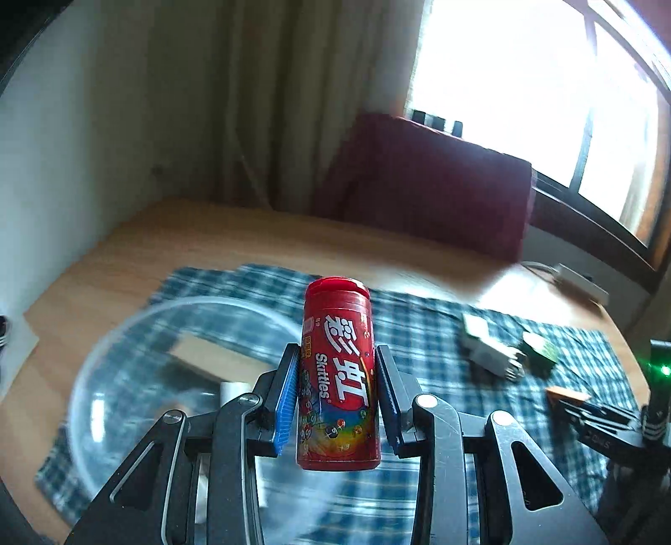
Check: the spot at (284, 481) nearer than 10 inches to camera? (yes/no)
Yes
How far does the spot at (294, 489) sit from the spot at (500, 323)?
12.6 inches
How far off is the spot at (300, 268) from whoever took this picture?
13.9 inches
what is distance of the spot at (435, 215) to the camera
20.4 inches
